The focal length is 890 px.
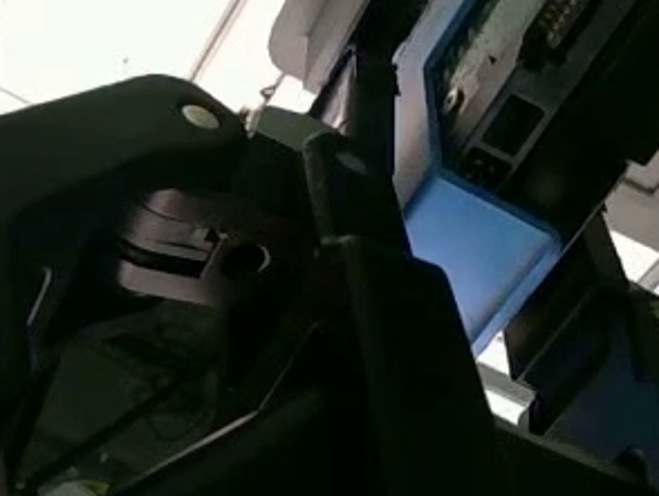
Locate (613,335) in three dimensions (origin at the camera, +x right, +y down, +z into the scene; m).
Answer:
(0.039, 0.012, 0.120)

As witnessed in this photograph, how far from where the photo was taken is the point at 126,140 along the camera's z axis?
3.98 inches

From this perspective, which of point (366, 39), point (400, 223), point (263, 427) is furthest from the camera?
point (366, 39)

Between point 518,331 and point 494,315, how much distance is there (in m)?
0.013

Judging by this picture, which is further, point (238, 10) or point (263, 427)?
point (238, 10)

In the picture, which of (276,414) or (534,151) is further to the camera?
(534,151)

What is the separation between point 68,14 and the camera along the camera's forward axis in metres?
0.270

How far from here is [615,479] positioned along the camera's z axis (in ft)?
0.305

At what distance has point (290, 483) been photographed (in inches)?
3.05

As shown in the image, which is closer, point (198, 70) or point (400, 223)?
point (400, 223)

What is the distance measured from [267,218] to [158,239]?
0.045ft

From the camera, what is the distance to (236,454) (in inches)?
3.07

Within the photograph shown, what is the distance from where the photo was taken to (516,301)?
12.8cm

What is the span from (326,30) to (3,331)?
0.186 m

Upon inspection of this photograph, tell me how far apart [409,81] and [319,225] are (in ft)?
0.168

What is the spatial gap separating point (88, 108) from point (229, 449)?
1.82 inches

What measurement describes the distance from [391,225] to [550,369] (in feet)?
0.131

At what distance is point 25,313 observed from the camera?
0.077m

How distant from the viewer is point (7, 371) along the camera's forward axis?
0.071 metres

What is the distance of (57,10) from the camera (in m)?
0.270

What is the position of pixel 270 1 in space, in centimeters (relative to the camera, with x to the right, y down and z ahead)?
(-1.8, -7.4, 26.7)

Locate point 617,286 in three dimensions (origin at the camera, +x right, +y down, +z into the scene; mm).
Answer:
(42, 6, 126)

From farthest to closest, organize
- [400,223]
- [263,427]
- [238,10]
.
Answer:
[238,10], [400,223], [263,427]
